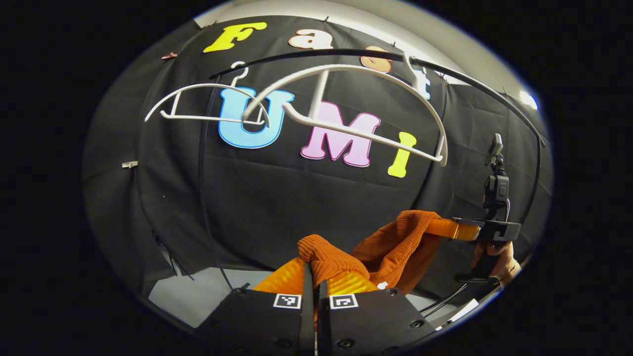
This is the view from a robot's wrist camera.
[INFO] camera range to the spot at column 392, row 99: 68.5 cm
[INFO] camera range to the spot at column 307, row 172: 70.0 cm
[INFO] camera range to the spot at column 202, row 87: 45.8 cm
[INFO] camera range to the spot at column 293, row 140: 64.3 cm
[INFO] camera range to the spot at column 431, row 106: 73.8 cm
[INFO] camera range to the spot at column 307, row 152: 67.3 cm
